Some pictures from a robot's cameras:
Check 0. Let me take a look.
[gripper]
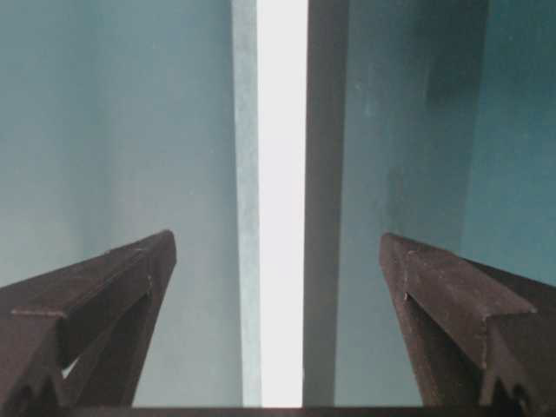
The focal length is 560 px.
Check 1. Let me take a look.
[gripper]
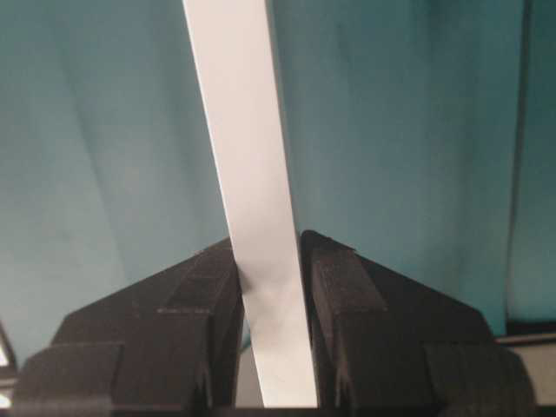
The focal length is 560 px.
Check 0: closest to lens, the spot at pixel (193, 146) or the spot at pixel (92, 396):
the spot at pixel (92, 396)
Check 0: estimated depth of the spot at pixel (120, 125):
224 millimeters
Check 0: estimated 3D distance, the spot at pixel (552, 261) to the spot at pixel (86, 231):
194 millimeters
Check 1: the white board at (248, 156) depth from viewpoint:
120 millimeters
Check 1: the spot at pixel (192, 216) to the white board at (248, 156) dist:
361 millimeters
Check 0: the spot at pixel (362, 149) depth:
221 millimeters
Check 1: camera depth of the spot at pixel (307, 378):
143 millimeters
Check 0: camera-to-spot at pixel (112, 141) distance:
226 millimeters
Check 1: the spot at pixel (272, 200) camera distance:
123 millimeters
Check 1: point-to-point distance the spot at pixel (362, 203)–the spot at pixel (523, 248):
139 millimeters
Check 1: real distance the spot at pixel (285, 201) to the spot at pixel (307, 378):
49 millimeters
